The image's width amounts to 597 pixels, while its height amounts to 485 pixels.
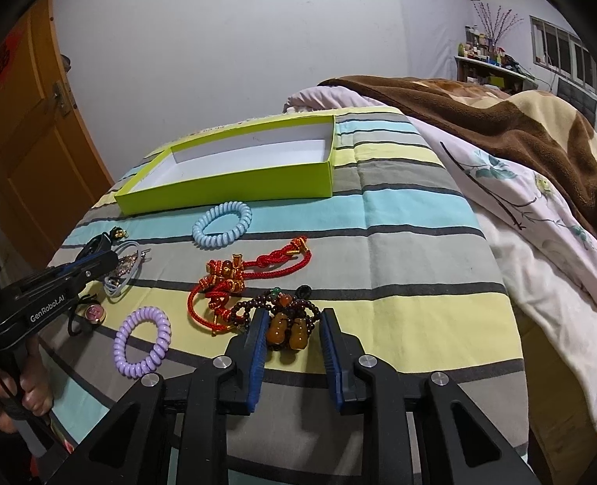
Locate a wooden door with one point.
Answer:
(27, 130)

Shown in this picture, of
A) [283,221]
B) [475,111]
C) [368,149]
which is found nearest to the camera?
[283,221]

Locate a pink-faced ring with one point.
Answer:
[95,313]

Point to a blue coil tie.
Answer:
(222, 225)

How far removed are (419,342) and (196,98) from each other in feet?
4.68

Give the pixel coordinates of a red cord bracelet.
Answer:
[238, 282]

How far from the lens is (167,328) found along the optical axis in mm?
130

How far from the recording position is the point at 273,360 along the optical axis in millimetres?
115

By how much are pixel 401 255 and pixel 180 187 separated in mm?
210

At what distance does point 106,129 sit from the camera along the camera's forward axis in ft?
3.05

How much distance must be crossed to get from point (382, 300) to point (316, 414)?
0.07 metres

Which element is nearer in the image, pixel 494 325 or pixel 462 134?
pixel 494 325

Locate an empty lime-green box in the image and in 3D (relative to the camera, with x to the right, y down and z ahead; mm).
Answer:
(230,187), at (-62, -51, 212)

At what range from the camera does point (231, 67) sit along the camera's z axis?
40.45 inches

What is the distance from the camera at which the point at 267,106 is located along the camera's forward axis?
4.107 feet

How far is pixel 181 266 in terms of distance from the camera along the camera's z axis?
17.9cm

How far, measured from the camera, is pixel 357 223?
0.18 meters

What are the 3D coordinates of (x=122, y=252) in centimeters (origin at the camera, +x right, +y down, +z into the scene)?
(-19.2, 0.8, 21.2)

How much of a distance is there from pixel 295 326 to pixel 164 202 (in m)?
0.21

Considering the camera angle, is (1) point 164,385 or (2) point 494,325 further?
(2) point 494,325

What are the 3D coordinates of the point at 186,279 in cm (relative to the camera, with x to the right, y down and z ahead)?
(-8.5, 2.8, 16.7)

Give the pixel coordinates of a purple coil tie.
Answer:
(142, 343)

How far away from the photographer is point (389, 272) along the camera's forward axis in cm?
14.1
